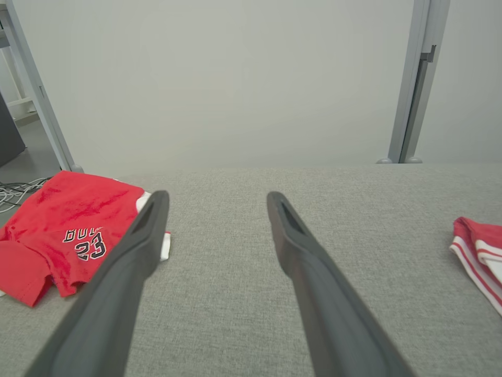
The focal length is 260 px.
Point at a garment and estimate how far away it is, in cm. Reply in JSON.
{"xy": [48, 250], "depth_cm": 25.8}
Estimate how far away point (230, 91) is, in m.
0.66
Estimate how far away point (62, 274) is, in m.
0.24
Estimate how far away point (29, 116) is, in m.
2.68
